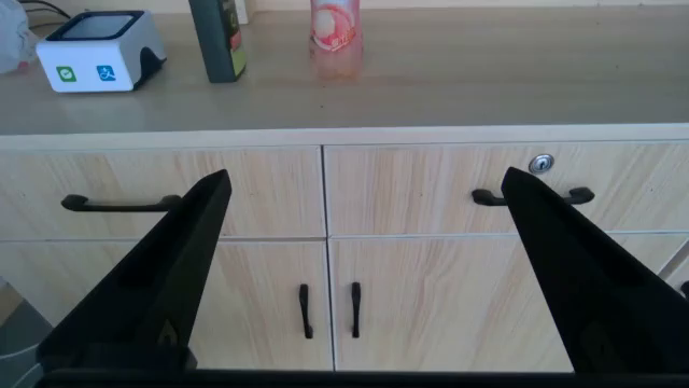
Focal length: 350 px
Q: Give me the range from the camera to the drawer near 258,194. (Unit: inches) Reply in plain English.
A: The drawer near 258,194 lies at roughly 15.1 in from the camera.
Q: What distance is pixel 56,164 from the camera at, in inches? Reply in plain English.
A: From the lens, pixel 56,164 is about 14.0 in away.
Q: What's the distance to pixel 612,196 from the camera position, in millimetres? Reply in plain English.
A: The distance from the camera to pixel 612,196 is 399 mm.
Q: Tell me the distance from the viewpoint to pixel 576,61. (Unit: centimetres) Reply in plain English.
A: In camera coordinates, pixel 576,61 has a depth of 45.3 cm.
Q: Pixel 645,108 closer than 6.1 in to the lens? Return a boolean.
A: False
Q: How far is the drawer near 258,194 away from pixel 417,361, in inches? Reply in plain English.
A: The drawer near 258,194 and pixel 417,361 are 18.7 in apart.
